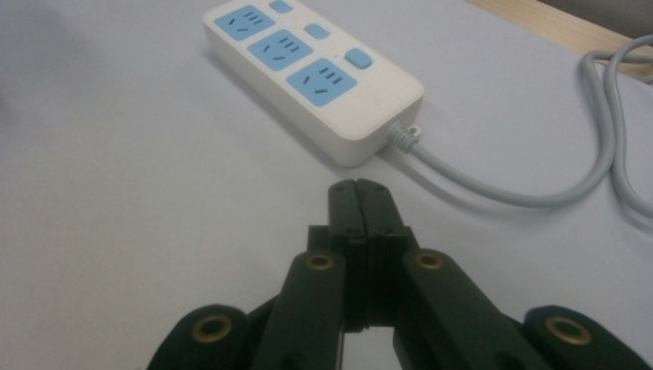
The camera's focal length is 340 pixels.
Query: Which lies at the greater depth: the strip located at x=311, y=73 or the spot at pixel x=160, y=332?
Result: strip located at x=311, y=73
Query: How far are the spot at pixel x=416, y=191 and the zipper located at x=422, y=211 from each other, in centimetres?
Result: Not in frame
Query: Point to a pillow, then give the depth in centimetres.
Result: No pillow visible
